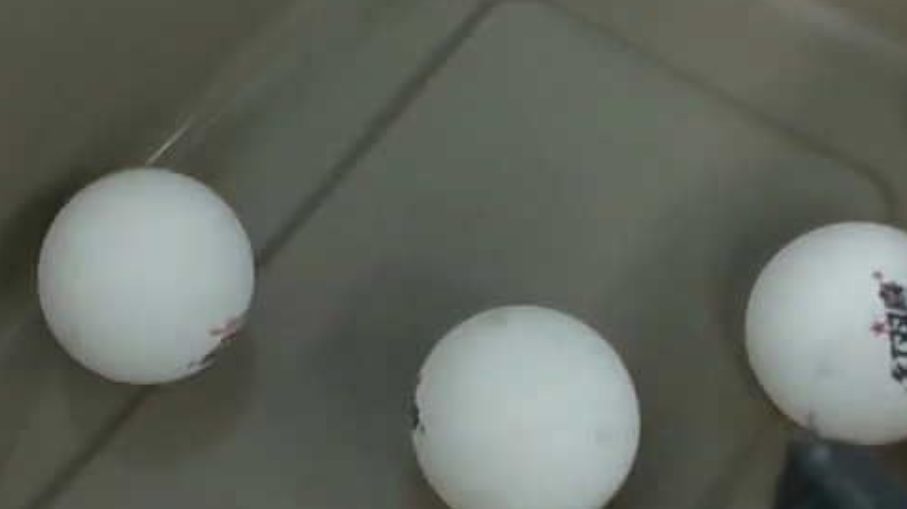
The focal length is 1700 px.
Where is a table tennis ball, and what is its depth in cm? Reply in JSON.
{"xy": [146, 247], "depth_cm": 30.0}
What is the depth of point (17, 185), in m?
0.327
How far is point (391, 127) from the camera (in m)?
0.362
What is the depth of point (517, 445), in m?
0.283
